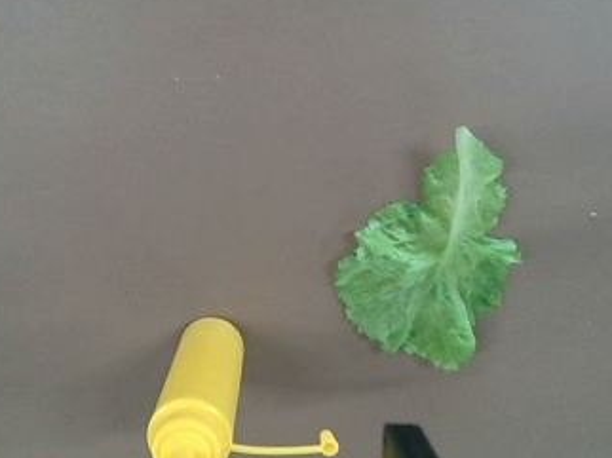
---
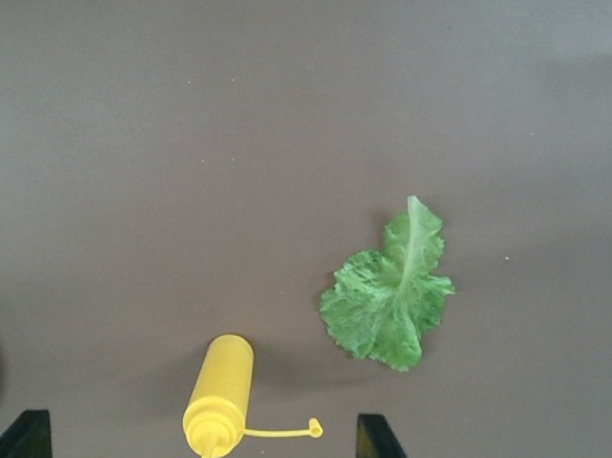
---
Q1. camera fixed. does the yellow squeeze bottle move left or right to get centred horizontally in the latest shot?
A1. right

